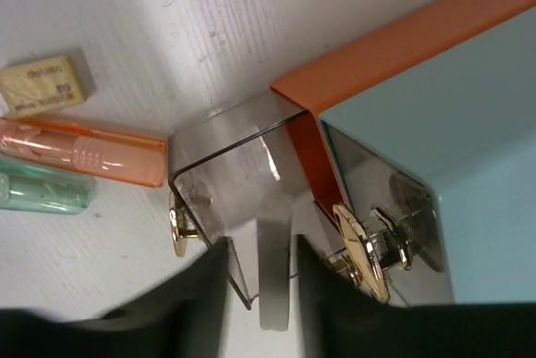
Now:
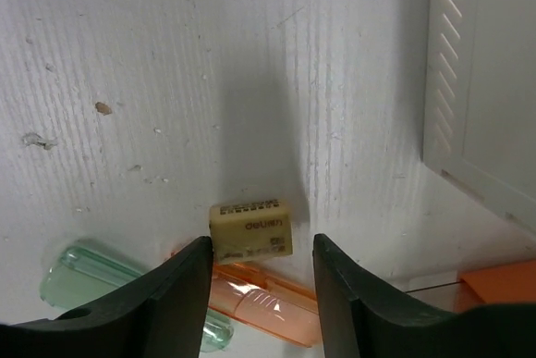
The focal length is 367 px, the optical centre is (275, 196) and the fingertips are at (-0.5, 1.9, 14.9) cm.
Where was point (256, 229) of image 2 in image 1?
[39, 78]
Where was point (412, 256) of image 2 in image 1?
[221, 80]
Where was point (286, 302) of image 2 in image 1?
[116, 146]
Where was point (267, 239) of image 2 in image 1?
[53, 87]
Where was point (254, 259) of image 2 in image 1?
[50, 109]
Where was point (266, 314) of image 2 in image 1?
[104, 160]
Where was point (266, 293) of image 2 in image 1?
[95, 141]
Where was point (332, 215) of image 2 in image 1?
[121, 57]
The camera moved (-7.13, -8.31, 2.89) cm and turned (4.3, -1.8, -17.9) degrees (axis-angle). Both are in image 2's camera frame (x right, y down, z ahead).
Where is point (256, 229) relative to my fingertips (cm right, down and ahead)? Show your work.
Match in image 1: (39, 78)
Lens distortion: small
With the camera's turn undone = (39, 78) rotated by (-4.3, 1.8, 17.9) degrees = (102, 48)
Disparity in y = 48 − 229 = -181 px
Pixels from centre = 48 − 196 = -148 px
Depth = (focal length × move down − pixels from centre × move ahead) ÷ disparity = (367 × (-8.31) − (-148) × 2.89) ÷ (-181) = (-3049.77 − (-427.72)) ÷ (-181) = -2622.05 ÷ (-181) = 14.5 cm
Right of the camera = (x − centre x) × depth ÷ focal length = (256 − 275) × 14.5 ÷ 367 = -0.8 cm
Down from the camera = (y − centre y) × depth ÷ focal length = (229 − 196) × 14.5 ÷ 367 = 1.3 cm
From the fingertips = (right, down, depth) − fingertips = (-0.8, 1.3, 14.5) − (-0.5, 1.9, 14.9) = (-0.3, -0.6, -0.4) cm
Between the fingers? yes
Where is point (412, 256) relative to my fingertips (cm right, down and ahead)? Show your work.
Match in image 1: (221, 80)
Lens distortion: small
With the camera's turn undone = (221, 80) rotated by (-4.3, 1.8, 17.9) degrees = (267, 101)
Disparity in y = 101 − 256 = -155 px
Pixels from centre = 101 − 196 = -95 px
Depth = (focal length × move down − pixels from centre × move ahead) ÷ disparity = (367 × (-8.31) − (-95) × 2.89) ÷ (-155) = (-3049.77 − (-274.55)) ÷ (-155) = -2775.22 ÷ (-155) = 17.9 cm
Right of the camera = (x − centre x) × depth ÷ focal length = (412 − 275) × 17.9 ÷ 367 = 6.7 cm
Down from the camera = (y − centre y) × depth ÷ focal length = (256 − 196) × 17.9 ÷ 367 = 2.9 cm
From the fingertips = (right, down, depth) − fingertips = (6.7, 2.9, 17.9) − (-0.5, 1.9, 14.9) = (7.2, 1.0, 3.0) cm
Between the fingers? no
